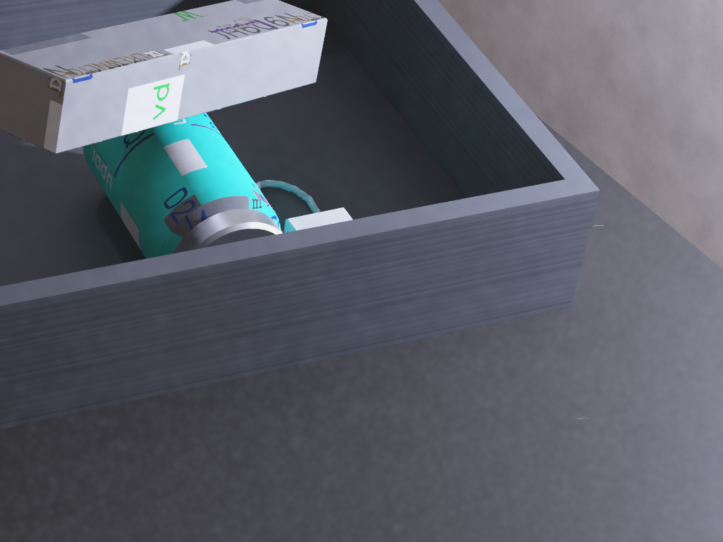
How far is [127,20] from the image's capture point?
4.475ft

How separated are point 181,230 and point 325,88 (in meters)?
0.228

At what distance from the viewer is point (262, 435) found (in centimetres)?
112.7

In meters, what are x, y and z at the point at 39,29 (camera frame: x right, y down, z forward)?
(-0.179, -0.134, 1.341)

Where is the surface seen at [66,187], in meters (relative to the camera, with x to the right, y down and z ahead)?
(-0.153, -0.043, 1.250)

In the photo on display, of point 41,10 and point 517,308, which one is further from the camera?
point 41,10

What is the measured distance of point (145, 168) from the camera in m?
1.179

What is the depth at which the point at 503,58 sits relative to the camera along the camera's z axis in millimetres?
1918

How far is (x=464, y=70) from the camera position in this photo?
1.266 m

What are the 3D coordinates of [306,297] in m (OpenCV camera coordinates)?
(-0.026, 0.013, 1.142)

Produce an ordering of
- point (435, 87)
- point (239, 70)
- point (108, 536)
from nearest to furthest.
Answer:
point (108, 536), point (239, 70), point (435, 87)

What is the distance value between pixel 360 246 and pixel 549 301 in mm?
132

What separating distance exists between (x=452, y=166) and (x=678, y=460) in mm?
229

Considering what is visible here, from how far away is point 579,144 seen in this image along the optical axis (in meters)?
1.873

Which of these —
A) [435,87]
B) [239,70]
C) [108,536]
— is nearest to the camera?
[108,536]

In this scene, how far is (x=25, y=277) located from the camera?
118.9 cm

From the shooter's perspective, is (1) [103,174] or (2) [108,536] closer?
(2) [108,536]

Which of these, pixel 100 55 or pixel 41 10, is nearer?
pixel 100 55

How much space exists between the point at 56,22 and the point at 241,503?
0.369 m

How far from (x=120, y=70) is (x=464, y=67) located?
22.2cm

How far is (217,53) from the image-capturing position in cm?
117.9

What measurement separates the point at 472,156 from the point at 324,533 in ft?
0.893

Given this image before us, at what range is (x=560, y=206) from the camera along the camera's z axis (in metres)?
1.182
